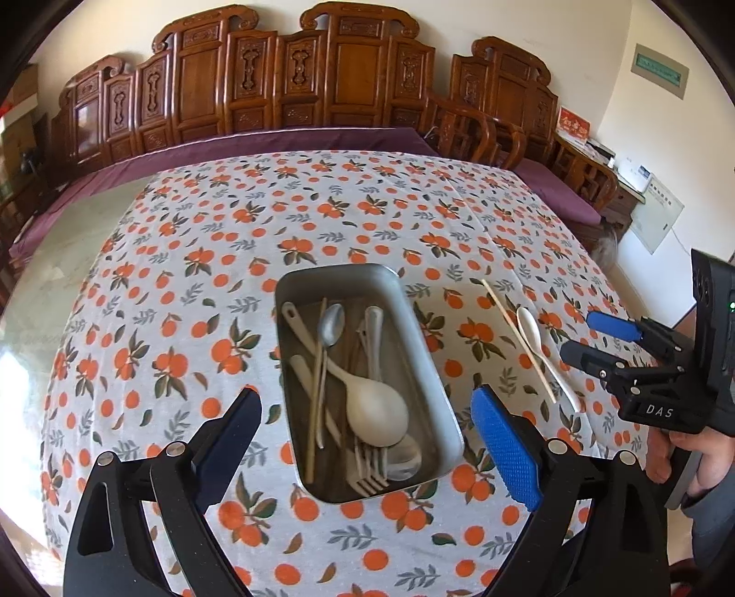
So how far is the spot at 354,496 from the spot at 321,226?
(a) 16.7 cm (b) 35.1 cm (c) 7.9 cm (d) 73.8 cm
(b) 35.1 cm
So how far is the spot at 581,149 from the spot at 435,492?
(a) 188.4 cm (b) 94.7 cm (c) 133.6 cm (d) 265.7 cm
(a) 188.4 cm
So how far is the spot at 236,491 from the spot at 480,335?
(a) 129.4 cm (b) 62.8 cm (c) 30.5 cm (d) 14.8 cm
(c) 30.5 cm
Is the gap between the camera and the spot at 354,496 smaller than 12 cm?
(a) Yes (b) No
(b) No
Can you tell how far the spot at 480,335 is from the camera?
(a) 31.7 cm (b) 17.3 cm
(a) 31.7 cm
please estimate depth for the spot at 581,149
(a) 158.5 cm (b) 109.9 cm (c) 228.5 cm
(b) 109.9 cm
